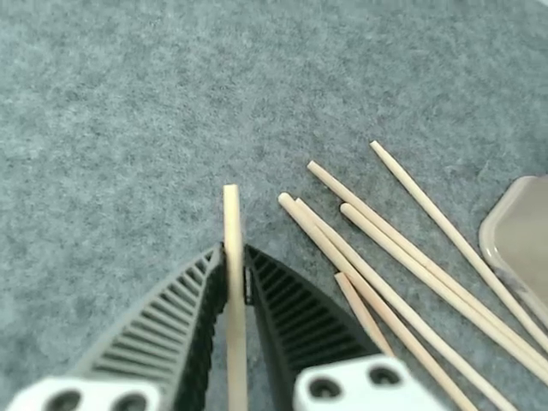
Measured from the camera, the basket at <518, 232> is 207 millimeters away.
From where the picture was taken, point <425, 126> is about 216 millimeters away.
The camera's distance to point <471, 143> comes out to 220 millimeters.
The straight-line distance between point <471, 143> and the basket at <518, 232> is 55 millimeters.
Of the two, point <388, 203> and point <151, 344>, the farther is point <388, 203>.
Point <335, 206> lies at roughly 190 millimeters from the camera.
From the look of it, point <116, 282> is 153 millimeters from the camera.
